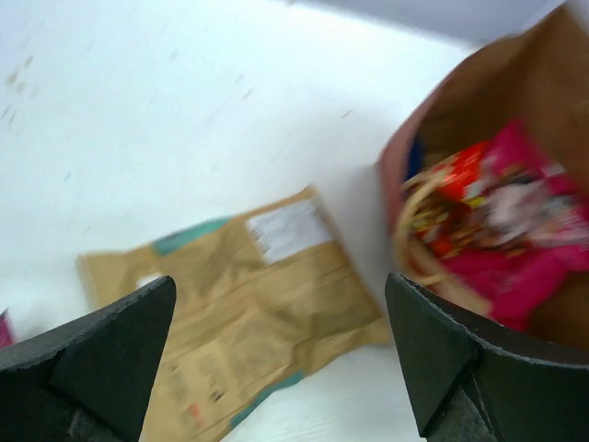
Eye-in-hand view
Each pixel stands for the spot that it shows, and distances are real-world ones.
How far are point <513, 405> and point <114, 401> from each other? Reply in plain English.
Point <114, 401> lies at a distance from point <513, 405> of about 9.7cm.
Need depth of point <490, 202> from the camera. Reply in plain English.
Point <490, 202> has a depth from the camera of 35.3cm.
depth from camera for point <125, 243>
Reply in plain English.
Seen from the camera, point <125, 243> lies at a depth of 37.3cm.
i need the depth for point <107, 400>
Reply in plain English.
In this image, the depth of point <107, 400> is roughly 9.4cm.
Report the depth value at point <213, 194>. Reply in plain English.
The estimated depth of point <213, 194> from the camera is 42.8cm.
